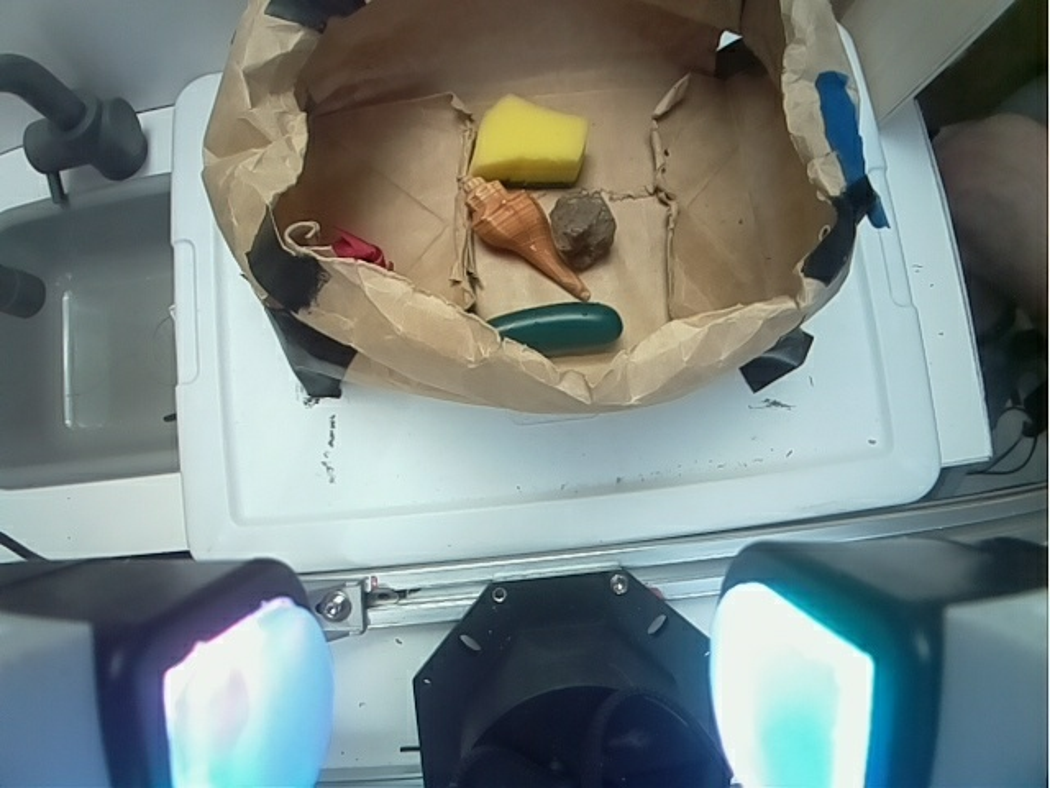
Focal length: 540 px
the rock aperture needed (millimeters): 32
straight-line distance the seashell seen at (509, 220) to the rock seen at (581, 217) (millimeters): 35
